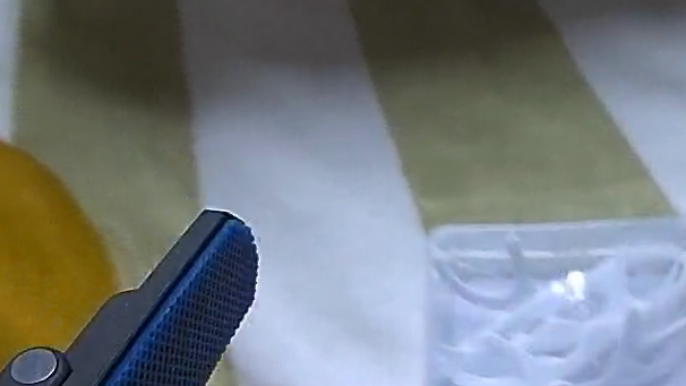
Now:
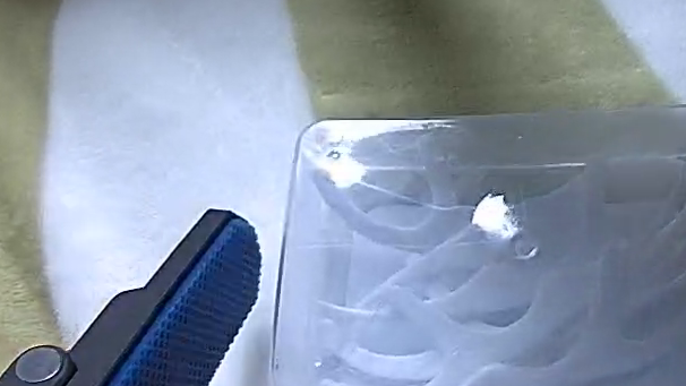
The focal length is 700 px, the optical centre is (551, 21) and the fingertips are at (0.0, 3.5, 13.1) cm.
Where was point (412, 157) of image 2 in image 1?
[498, 247]
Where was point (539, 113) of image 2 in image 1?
[583, 216]
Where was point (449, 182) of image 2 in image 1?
[525, 264]
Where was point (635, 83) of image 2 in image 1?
[646, 193]
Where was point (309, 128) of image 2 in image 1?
[423, 226]
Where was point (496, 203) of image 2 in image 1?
[556, 278]
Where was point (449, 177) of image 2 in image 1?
[525, 260]
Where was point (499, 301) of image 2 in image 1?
[560, 341]
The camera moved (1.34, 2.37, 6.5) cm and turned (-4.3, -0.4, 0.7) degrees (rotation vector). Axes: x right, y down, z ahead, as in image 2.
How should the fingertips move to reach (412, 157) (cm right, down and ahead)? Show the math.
Match in image 1: (498, 247)
Lens distortion: small
Without the rotation = (498, 247) rotated by (4.3, 0.4, -0.7) degrees = (506, 191)
Shift in x = 506 − 412 = 94 px
Pixels from centre = 506 − 551 = -45 px
Depth = (focal length × move right − pixels from centre × move ahead) ÷ shift = (700 × 1.34 − (-45) × 6.5) ÷ 94 = (938 − (-292.5)) ÷ 94 = 1230.5 ÷ 94 = 13.1 cm
Right of the camera = (x − centre x) × depth ÷ focal length = (412 − 551) × 13.1 ÷ 700 = -2.6 cm
Down from the camera = (y − centre y) × depth ÷ focal length = (157 − 21) × 13.1 ÷ 700 = 2.5 cm
From the fingertips = (right, down, depth) − fingertips = (-2.6, 2.5, 13.1) − (0.0, 3.5, 13.1) = (-2.6, -1.0, 0.0) cm
Between the fingers? maybe
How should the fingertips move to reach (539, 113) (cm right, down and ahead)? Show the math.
Match in image 1: (583, 216)
Lens distortion: small
Without the rotation = (583, 216) rotated by (4.3, 0.4, -0.7) degrees = (589, 160)
Shift in x = 589 − 539 = 50 px
Pixels from centre = 589 − 551 = 38 px
Depth = (focal length × move right − pixels from centre × move ahead) ÷ shift = (700 × 1.34 − 38 × 6.5) ÷ 50 = (938 − 247) ÷ 50 = 691 ÷ 50 = 13.8 cm
Right of the camera = (x − centre x) × depth ÷ focal length = (539 − 551) × 13.8 ÷ 700 = -0.2 cm
Down from the camera = (y − centre y) × depth ÷ focal length = (113 − 21) × 13.8 ÷ 700 = 1.8 cm
From the fingertips = (right, down, depth) − fingertips = (-0.2, 1.8, 13.8) − (0.0, 3.5, 13.1) = (-0.2, -1.7, 0.7) cm
Between the fingers? maybe
